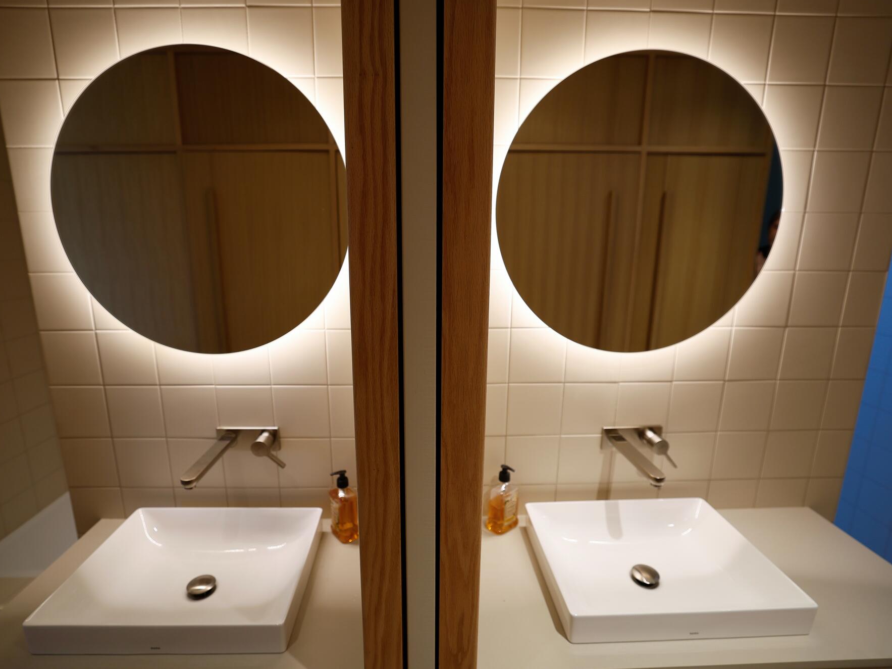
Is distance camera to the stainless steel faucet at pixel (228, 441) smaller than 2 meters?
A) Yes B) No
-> A)
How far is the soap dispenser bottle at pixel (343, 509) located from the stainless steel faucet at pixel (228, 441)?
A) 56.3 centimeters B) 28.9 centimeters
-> B)
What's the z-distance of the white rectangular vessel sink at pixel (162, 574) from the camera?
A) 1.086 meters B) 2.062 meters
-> A)
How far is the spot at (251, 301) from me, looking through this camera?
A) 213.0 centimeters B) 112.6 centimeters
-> B)
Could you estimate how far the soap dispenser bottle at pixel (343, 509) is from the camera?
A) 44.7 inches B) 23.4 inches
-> A)
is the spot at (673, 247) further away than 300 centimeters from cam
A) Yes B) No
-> B)
